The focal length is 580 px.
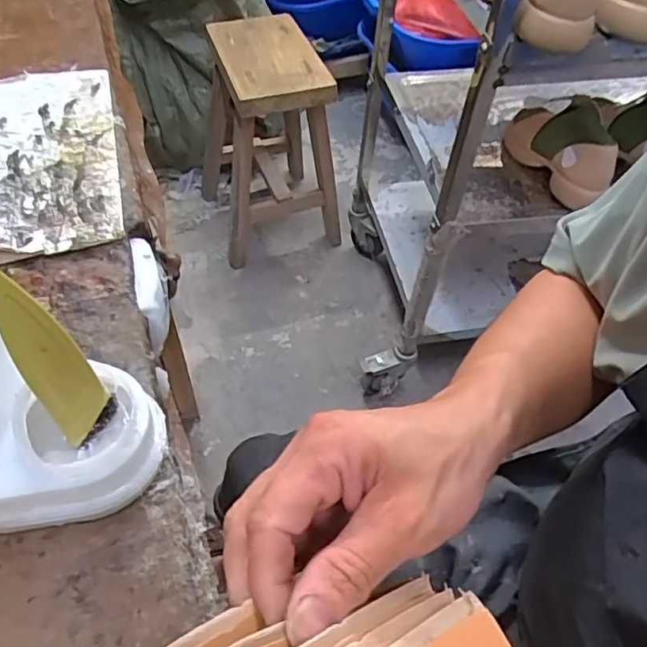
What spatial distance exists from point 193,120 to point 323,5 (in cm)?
55.1

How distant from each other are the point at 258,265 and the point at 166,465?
108.0cm

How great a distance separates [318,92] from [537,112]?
397 mm

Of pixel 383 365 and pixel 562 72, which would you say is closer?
pixel 562 72

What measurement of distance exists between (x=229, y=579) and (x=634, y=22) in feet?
2.430

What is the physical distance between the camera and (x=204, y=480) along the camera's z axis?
1.057m

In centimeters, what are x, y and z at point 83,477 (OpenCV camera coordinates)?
(-13.3, 8.5, 32.0)

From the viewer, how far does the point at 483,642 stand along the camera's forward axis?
8.58 inches

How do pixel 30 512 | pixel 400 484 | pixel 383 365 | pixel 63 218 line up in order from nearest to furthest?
pixel 400 484, pixel 30 512, pixel 63 218, pixel 383 365

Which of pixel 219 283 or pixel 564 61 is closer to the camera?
pixel 564 61

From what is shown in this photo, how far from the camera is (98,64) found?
65.6 cm

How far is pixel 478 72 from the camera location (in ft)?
2.242

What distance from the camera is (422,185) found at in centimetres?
136.0

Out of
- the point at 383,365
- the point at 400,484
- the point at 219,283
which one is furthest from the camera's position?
the point at 219,283

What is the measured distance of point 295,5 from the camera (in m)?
1.621

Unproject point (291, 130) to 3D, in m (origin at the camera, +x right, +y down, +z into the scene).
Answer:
(-0.083, -0.496, 1.482)

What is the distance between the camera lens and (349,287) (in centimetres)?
138.0

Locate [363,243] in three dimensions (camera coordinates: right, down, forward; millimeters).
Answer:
(96, -193, 1409)

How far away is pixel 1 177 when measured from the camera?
1.714 ft

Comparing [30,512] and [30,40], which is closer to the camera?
[30,512]

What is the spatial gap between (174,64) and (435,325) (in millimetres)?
895

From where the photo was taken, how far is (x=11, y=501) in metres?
0.318

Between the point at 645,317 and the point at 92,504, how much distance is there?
0.314 metres
